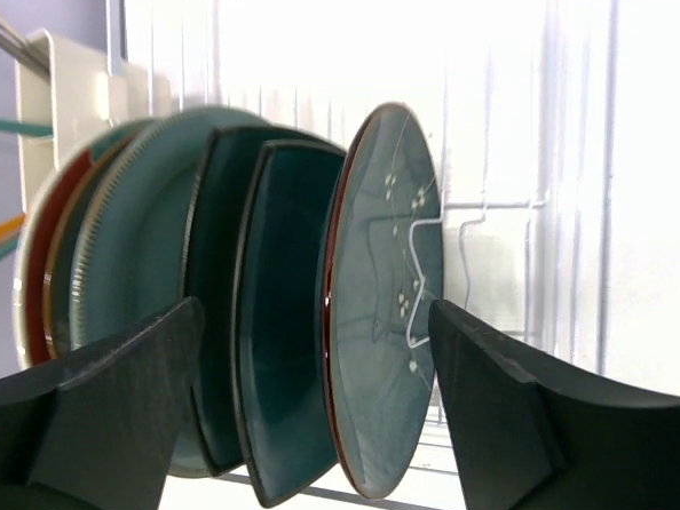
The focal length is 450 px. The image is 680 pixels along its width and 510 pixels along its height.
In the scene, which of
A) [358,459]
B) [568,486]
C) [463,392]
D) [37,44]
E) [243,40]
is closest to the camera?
[568,486]

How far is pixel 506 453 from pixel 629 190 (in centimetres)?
30.5

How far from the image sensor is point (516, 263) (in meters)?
0.346

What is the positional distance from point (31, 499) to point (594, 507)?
3.34 inches

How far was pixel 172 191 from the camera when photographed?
0.229 meters

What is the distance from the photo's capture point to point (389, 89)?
36.2 centimetres

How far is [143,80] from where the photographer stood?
1.063 ft

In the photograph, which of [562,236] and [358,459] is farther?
[562,236]

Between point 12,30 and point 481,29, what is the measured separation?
323 mm

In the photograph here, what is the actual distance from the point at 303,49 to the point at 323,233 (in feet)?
0.725

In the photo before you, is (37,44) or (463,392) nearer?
(463,392)

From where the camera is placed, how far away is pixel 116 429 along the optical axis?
3.62 inches

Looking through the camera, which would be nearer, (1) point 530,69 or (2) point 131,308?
(2) point 131,308

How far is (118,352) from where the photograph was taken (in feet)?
0.311

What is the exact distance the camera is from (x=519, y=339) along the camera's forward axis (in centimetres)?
34.9

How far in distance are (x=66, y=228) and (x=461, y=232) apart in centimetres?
27.0

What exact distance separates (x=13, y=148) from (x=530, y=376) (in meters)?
0.405

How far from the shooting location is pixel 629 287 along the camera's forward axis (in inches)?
12.84

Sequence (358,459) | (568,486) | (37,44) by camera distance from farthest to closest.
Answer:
(37,44) > (358,459) > (568,486)

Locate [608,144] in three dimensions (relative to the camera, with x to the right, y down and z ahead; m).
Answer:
(0.194, -0.080, 0.324)

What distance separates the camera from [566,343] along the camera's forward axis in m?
0.340

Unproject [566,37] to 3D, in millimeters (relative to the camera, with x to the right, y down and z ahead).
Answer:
(165, -159, 327)

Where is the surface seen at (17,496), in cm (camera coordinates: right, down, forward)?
(-4.8, 3.6, 6.5)
